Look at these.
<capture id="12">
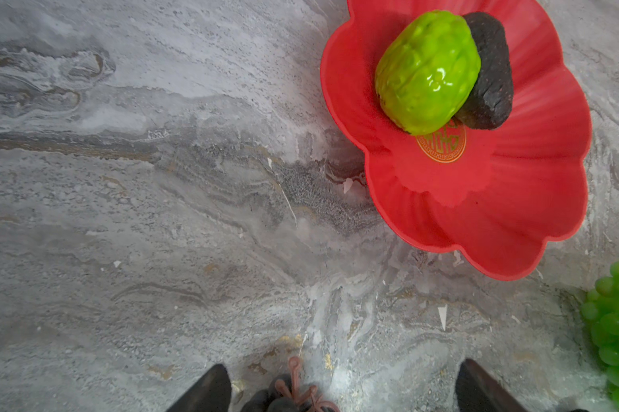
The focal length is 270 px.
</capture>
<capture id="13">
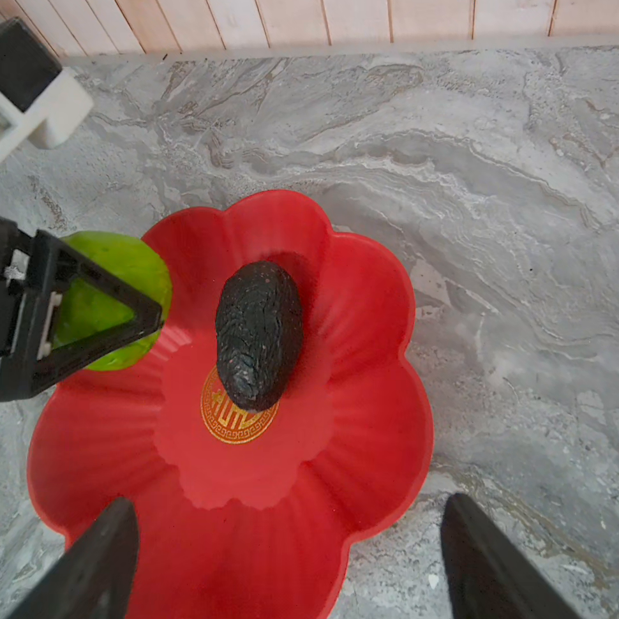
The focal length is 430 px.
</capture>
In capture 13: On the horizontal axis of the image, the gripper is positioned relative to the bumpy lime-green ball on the right.
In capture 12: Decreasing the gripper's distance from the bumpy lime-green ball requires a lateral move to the right.
